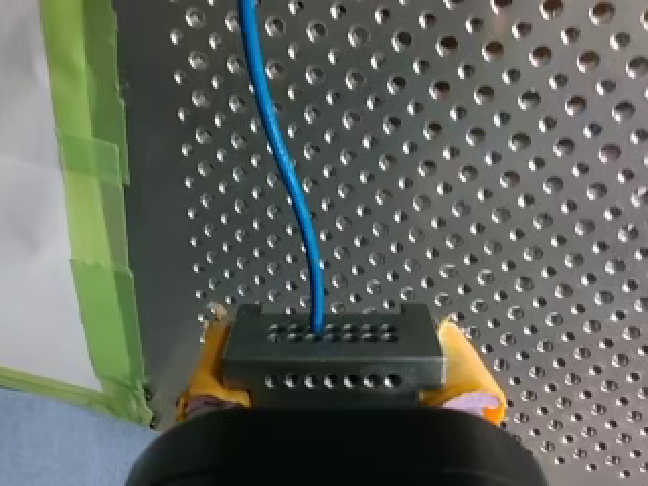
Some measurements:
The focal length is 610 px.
how far is it point x=43, y=61 to the black connector block seen at x=333, y=351
I need it in m. Straight line: 0.286 meters.
Check which of point x=215, y=25 and the black connector block seen at x=333, y=351 is farther from the camera. Point x=215, y=25 lies farther out.
From this vantage point, how far off is point x=553, y=92? I need it in m. It's roughly 0.276 meters from the lens.
Compare the depth of point x=549, y=120 and point x=31, y=152; which is closer to the camera? That's point x=549, y=120.
Checking: how far is point x=553, y=92 from point x=27, y=333? I need it in m. I get 0.401 meters.
How far does point x=215, y=25 sit from point x=549, y=120? I need it in m. ~0.164 meters
am i right that point x=27, y=333 is further from camera than point x=82, y=98
Answer yes or no. yes
Compute the depth of point x=43, y=61 in camera coordinates. I need it in m. 0.331 meters.
